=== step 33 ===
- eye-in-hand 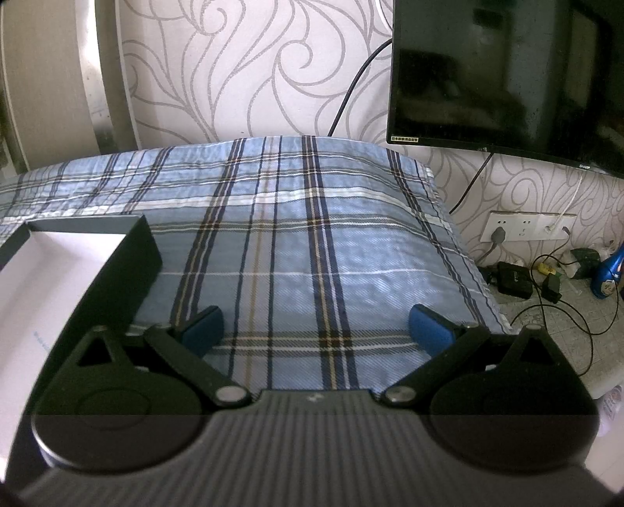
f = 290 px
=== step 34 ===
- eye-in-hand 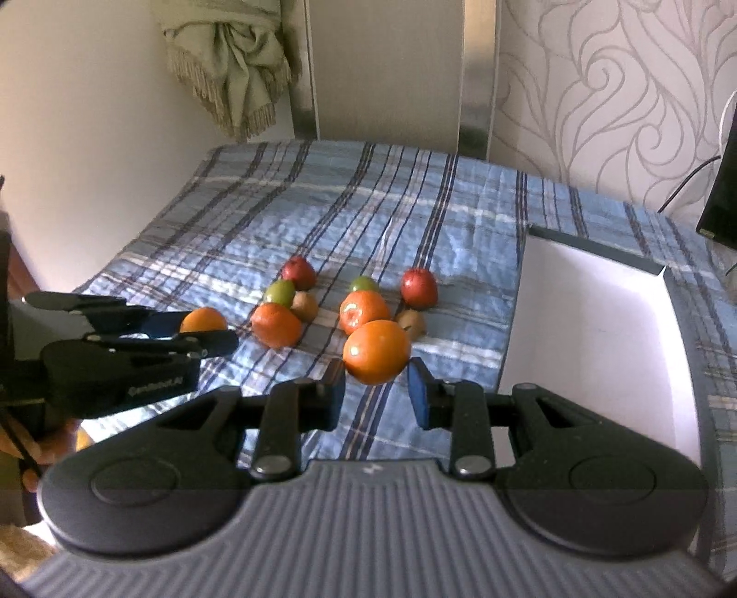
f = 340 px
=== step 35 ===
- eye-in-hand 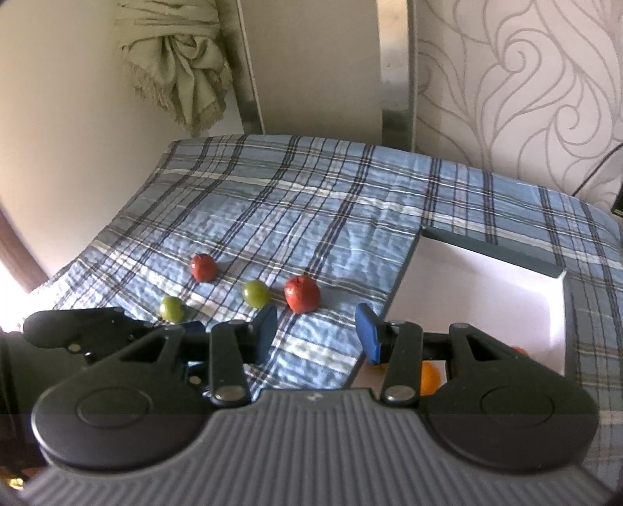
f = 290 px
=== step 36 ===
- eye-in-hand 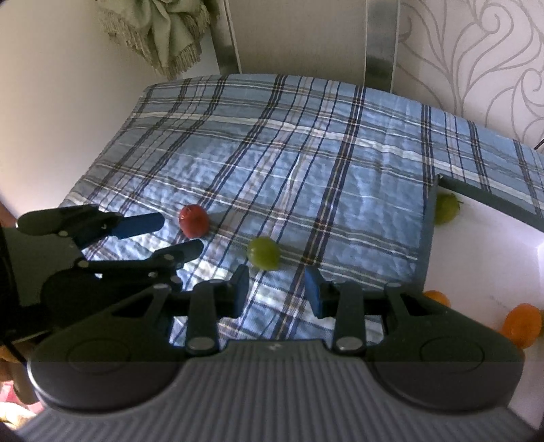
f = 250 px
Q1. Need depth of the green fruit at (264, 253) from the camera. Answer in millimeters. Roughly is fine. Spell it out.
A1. one hundred ninety-eight millimetres

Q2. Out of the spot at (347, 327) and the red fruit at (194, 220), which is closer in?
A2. the spot at (347, 327)

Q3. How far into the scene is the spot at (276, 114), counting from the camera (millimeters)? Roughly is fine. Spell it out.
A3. three hundred fifty millimetres

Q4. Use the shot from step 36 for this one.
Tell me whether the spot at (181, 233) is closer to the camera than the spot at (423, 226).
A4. no

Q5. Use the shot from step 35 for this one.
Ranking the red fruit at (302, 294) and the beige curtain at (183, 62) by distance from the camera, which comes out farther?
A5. the beige curtain

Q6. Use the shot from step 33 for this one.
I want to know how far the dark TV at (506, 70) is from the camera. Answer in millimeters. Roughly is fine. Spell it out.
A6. three hundred thirteen millimetres

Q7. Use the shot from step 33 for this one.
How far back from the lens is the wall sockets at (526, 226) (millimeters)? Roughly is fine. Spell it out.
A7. five hundred eighty-nine millimetres

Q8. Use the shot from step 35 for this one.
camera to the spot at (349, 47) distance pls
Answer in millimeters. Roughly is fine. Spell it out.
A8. four hundred thirty millimetres

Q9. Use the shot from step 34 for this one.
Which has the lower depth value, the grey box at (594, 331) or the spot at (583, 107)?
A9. the grey box at (594, 331)

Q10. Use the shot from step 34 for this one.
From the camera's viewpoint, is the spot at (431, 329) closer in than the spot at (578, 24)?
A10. yes

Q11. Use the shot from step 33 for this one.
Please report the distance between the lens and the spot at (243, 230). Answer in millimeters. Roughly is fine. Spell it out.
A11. two hundred fifteen millimetres

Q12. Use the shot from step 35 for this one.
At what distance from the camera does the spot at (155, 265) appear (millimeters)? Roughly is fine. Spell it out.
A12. three hundred thirty-seven millimetres

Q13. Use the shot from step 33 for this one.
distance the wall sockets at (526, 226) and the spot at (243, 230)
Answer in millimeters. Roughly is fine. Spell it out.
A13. six hundred ninety-three millimetres

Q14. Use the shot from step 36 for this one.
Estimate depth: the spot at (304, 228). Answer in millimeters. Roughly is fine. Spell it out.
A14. two hundred thirty millimetres

